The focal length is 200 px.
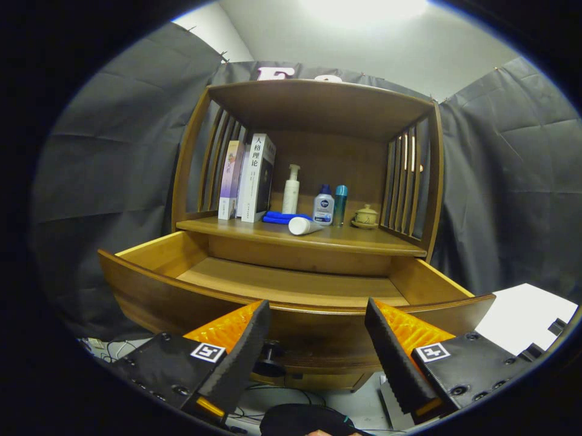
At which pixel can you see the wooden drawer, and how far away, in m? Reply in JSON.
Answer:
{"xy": [293, 284], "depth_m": 0.403}

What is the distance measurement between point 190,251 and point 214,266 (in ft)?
0.247

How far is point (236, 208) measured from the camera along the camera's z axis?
21.71 inches

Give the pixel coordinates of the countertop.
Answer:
[354, 238]

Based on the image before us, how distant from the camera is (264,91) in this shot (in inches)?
15.45

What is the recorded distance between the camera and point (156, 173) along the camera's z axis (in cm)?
76.5

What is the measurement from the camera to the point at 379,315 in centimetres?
10.3

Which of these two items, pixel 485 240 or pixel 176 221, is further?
pixel 485 240

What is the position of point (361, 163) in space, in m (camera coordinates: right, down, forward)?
(0.245, -0.228, 0.652)

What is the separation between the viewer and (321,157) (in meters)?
0.671

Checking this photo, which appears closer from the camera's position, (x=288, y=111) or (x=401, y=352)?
(x=401, y=352)

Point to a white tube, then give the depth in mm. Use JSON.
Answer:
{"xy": [303, 226], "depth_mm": 380}

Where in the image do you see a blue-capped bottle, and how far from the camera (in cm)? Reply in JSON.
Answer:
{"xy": [324, 206], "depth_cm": 57.4}

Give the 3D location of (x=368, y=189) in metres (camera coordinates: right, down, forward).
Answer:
(0.268, -0.119, 0.653)

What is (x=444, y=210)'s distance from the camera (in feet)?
2.770

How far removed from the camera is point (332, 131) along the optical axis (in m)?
0.627

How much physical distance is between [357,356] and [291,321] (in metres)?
0.081

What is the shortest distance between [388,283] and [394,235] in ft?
0.528

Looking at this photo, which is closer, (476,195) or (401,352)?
(401,352)

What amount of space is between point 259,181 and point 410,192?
396 mm

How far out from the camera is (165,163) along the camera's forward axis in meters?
0.800

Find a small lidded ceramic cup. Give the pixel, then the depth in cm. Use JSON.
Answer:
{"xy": [365, 217], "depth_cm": 57.0}

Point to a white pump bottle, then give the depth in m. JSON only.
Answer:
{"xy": [291, 189], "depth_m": 0.586}
